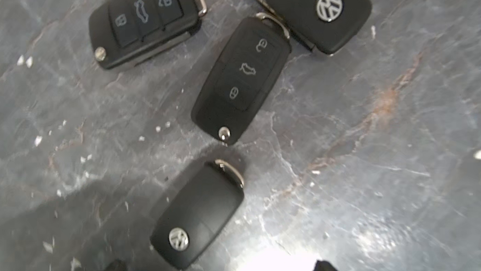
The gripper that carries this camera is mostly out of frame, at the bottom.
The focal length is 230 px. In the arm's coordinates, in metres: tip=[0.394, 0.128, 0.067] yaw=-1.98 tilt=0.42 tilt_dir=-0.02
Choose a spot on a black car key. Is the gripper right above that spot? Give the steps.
Black car key: pixel (147, 20)
Going straight down, the gripper lands at: (239, 215)
Offset right in the picture ≈ -0.049 m
Offset up in the picture ≈ 0.107 m
Picture right, in the arm's axes = (cos(yaw), sin(yaw)) = (cos(-1.98), sin(-1.98)) = (-0.398, -0.917)
Picture up, in the arm's axes = (-sin(yaw), cos(yaw)) = (0.917, -0.398)
Move = offset right · picture right + offset up · picture up = -0.049 · (-0.398, -0.917) + 0.107 · (0.917, -0.398) = (0.118, 0.002) m
Target = tip + move = (0.394, 0.128) + (0.118, 0.002) = (0.512, 0.130) m
Distance to move = √(0.118² + 0.002²) = 0.118 m
Lined up (within 0.02 m)? 0.118 ≥ 0.02, so no
